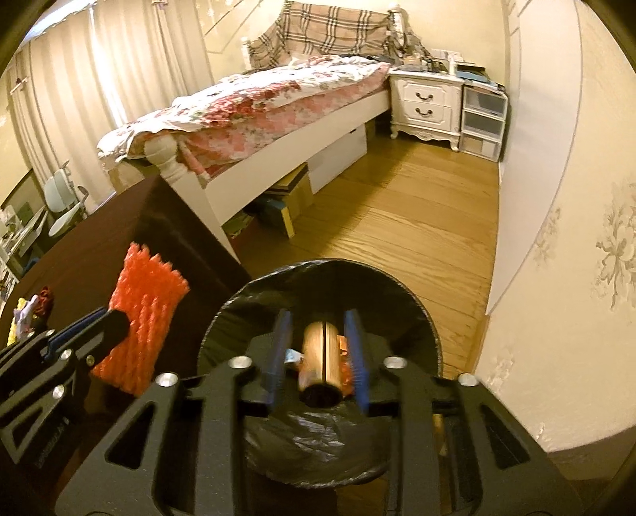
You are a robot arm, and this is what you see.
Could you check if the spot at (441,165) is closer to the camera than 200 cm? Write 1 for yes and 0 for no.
1
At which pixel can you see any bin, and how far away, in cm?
(417,302), 24.4 cm
